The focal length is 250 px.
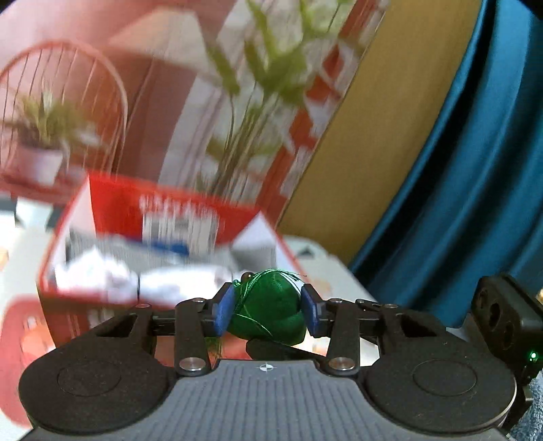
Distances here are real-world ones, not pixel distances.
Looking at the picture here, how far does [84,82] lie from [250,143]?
444 mm

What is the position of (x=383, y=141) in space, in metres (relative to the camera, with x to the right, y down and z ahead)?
(0.351, -0.264, 0.678)

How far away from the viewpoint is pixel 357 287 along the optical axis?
605mm

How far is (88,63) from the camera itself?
345 millimetres

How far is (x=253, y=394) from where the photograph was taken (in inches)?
1.94

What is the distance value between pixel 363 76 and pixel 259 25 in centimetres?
34.5

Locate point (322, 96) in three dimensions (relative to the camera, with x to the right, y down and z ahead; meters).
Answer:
(0.152, -0.366, 0.626)

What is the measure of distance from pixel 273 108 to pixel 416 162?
44.4 centimetres

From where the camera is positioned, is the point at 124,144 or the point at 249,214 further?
the point at 124,144

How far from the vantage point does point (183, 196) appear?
37.8 centimetres

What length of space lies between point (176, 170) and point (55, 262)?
1.541 ft

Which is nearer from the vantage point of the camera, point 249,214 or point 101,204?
point 101,204

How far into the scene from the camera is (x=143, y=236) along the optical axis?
382mm

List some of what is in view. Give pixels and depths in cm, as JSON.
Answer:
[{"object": "green pouch", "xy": [268, 307], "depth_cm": 13.9}, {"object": "red box", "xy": [112, 203], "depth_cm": 33.4}]

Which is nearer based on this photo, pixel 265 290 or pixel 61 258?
pixel 265 290

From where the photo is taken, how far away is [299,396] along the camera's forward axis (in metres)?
0.049

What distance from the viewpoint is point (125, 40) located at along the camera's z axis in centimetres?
35.6

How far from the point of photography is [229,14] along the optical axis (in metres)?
0.410
